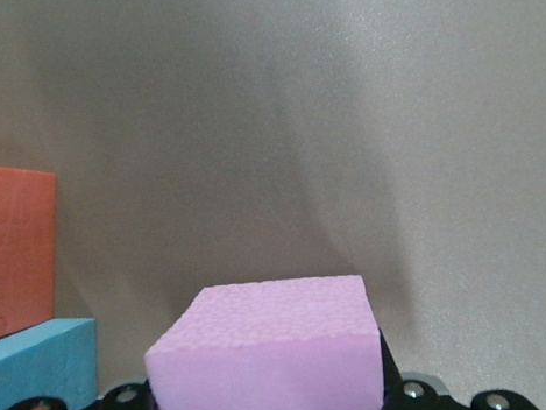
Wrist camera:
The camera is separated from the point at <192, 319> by 13.6 centimetres.
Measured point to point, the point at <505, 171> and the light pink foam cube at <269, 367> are 11.6 centimetres apart.
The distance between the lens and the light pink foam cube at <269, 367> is 11.3 centimetres.
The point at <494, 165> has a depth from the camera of 16.5 centimetres.
